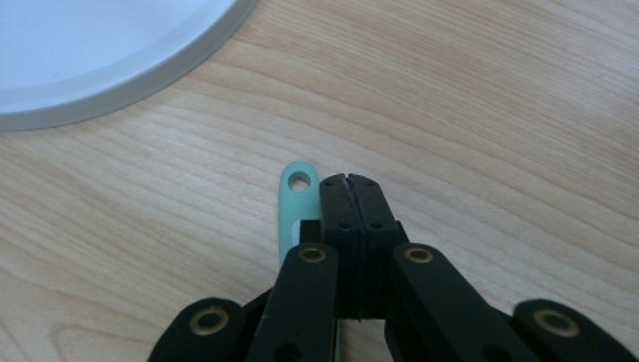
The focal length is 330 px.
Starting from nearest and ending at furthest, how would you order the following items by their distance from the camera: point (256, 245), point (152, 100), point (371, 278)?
point (371, 278) < point (256, 245) < point (152, 100)

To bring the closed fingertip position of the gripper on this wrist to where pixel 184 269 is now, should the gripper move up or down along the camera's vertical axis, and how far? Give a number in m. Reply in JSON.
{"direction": "down", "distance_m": 0.024}

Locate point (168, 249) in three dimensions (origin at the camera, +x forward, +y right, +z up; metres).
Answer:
(0.115, -0.053, -0.024)

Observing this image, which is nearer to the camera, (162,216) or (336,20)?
(162,216)

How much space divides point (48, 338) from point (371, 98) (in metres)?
0.141

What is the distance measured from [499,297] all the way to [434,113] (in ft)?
0.231

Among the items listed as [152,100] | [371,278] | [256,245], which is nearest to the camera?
[371,278]

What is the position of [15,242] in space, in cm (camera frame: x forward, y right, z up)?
(11.8, -11.0, -2.2)

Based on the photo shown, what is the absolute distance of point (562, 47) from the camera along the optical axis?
0.140 metres

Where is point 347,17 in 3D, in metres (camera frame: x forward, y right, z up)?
(0.147, 0.013, 0.074)

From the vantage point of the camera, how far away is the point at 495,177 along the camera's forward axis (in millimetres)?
121

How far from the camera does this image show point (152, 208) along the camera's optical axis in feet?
0.394

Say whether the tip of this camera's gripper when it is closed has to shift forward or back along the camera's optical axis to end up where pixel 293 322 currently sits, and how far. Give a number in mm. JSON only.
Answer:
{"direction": "back", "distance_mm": 60}

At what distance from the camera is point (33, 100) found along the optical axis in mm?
126

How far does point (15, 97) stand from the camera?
0.127 meters

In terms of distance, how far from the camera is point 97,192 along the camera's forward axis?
123 millimetres

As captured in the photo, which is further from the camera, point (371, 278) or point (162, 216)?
point (162, 216)

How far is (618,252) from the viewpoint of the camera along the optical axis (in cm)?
11.1

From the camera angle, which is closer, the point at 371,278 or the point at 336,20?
the point at 371,278

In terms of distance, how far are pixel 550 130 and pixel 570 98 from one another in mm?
18

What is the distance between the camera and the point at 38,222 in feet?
0.393

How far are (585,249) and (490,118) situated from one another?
57mm

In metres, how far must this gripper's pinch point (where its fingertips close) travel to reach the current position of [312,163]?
0.021

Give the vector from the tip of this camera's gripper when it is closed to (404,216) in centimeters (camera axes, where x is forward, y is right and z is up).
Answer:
(0.4, 2.2, -0.6)

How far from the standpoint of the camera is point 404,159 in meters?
0.124

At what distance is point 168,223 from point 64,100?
0.212ft

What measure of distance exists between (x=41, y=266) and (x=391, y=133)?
0.136 metres
